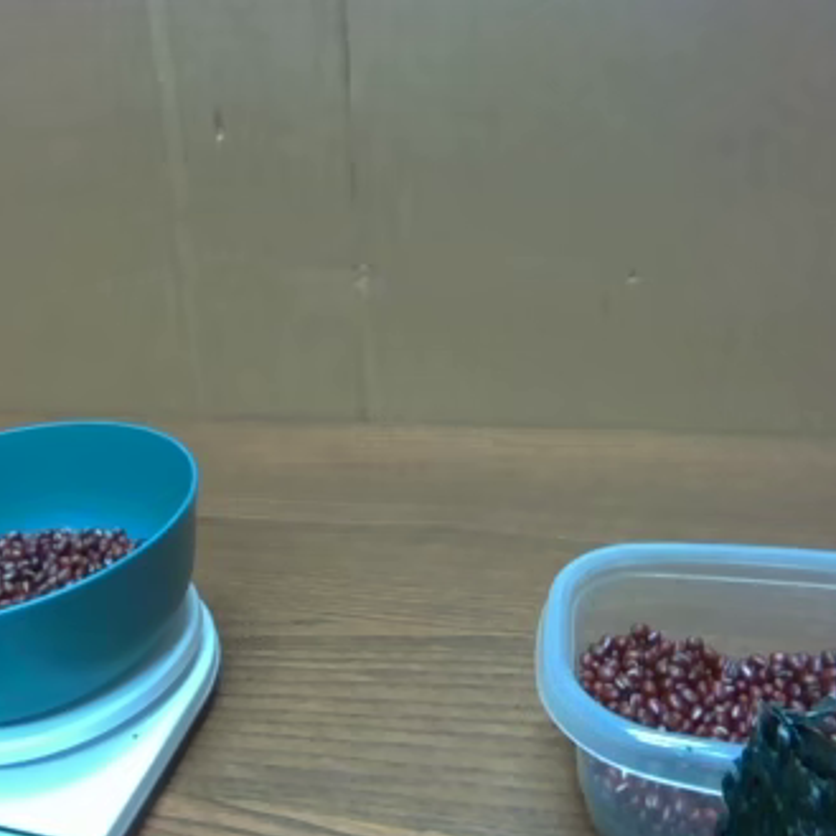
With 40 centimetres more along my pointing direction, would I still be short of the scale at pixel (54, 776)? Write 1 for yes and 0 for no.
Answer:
0
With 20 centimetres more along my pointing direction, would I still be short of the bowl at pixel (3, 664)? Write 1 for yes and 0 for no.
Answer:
0
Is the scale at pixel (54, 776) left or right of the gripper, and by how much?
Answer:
left 11.1 centimetres
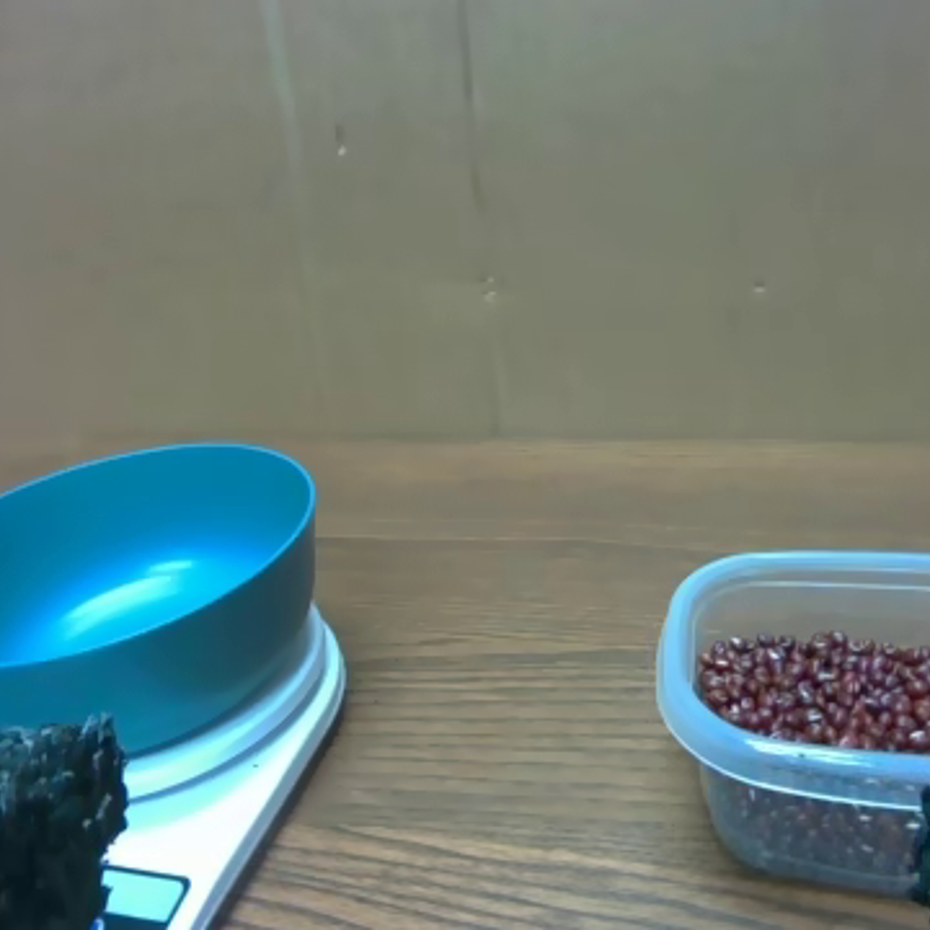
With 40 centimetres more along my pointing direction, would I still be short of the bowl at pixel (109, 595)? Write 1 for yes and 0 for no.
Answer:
0
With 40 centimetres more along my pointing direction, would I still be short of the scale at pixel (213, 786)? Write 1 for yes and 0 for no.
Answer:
0
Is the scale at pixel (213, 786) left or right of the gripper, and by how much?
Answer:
left 12.2 centimetres
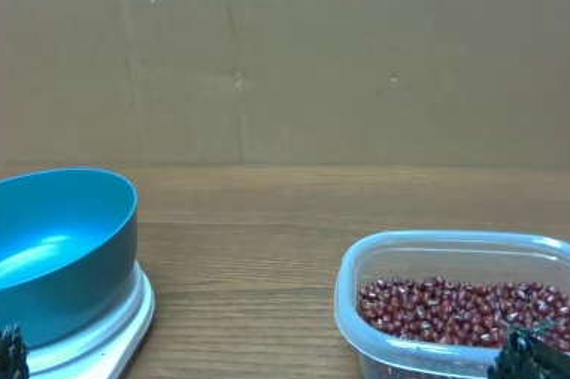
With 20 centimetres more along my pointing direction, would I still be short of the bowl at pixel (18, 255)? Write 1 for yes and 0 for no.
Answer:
1
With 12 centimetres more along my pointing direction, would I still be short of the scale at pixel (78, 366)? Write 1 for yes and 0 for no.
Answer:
1
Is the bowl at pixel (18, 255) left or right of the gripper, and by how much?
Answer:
left 20.4 centimetres
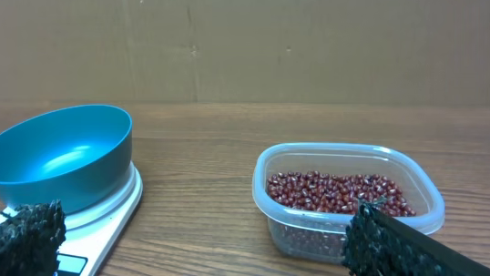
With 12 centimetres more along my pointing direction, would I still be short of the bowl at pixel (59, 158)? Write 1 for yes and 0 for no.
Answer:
1
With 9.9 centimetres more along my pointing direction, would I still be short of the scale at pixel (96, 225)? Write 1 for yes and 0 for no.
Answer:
1
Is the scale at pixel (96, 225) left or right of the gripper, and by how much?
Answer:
left 12.2 centimetres
